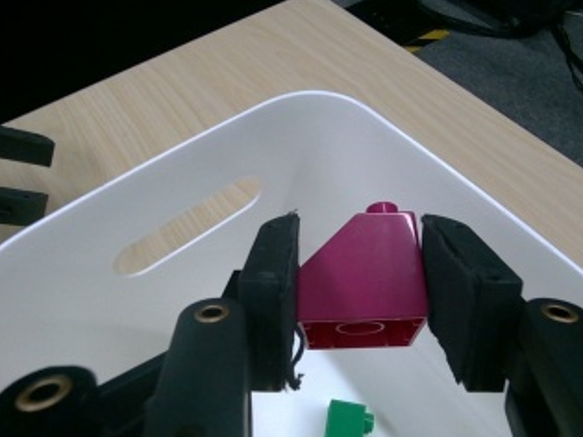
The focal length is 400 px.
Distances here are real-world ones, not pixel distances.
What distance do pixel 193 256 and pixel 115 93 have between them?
0.28 m

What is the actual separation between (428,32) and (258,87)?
1.32 m

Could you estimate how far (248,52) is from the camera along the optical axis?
454 millimetres

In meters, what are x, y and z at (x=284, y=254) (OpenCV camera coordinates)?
(-0.001, 0.007, 0.082)

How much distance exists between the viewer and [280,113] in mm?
192

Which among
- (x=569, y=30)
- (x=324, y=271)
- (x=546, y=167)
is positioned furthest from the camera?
(x=569, y=30)

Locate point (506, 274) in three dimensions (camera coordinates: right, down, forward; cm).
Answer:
(3.9, 1.0, 7.0)

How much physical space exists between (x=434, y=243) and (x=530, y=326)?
0.03 meters

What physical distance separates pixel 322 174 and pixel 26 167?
0.30 m

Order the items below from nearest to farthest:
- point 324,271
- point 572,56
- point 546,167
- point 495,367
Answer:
1. point 495,367
2. point 324,271
3. point 546,167
4. point 572,56

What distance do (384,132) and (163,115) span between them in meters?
0.29

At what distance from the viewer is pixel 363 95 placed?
0.40 metres

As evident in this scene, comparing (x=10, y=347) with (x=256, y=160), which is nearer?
(x=10, y=347)

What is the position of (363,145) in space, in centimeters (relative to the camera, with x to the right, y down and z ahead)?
(3.5, -3.6, 19.3)

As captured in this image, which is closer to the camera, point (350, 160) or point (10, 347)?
point (10, 347)

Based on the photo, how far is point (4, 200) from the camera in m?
0.25

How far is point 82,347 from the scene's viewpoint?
201 mm

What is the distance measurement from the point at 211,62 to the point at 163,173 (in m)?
0.31

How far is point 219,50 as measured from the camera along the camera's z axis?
0.46 meters

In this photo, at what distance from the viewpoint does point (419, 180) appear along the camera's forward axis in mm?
175

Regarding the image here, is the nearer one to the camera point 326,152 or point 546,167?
point 326,152

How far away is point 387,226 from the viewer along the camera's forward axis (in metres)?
0.11

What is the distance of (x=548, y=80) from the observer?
131.5 centimetres
